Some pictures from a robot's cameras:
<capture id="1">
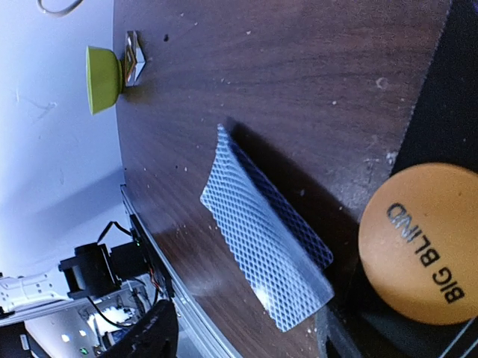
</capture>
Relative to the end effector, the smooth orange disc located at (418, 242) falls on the right.
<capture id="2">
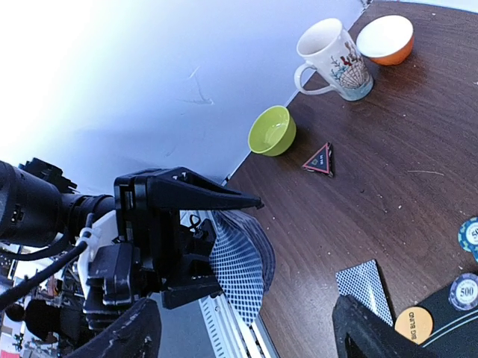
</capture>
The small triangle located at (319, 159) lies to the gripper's right.
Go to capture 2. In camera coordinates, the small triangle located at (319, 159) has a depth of 17.1 in.
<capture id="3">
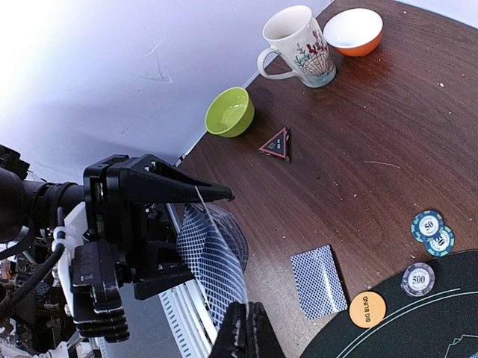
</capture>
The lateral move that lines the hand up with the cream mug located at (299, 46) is 3.4 in right.
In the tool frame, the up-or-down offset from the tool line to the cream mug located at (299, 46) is 5.3 in up.
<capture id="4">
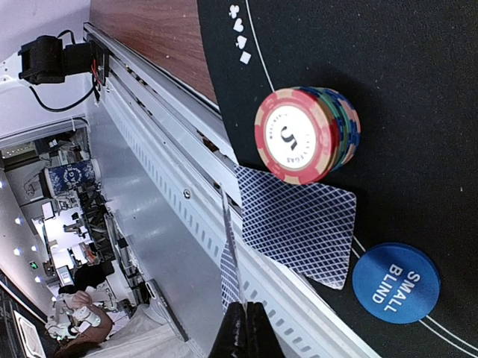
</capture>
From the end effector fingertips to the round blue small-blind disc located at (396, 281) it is 2.9 in.
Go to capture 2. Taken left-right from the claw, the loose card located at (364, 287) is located 6.4 in right.
